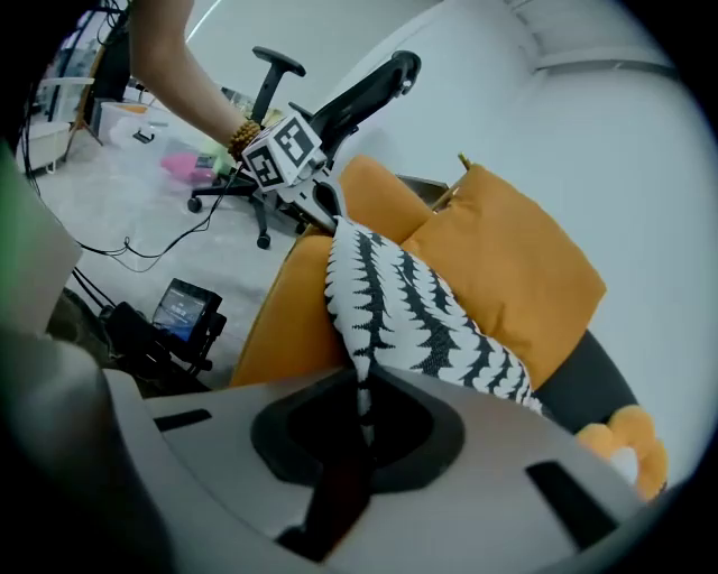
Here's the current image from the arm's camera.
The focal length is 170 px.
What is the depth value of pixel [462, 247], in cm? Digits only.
34.3

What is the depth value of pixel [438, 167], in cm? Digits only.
110.8

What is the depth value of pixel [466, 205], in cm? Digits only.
35.4

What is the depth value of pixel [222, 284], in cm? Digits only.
49.9

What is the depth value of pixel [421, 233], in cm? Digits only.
40.7

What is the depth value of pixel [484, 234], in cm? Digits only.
32.4

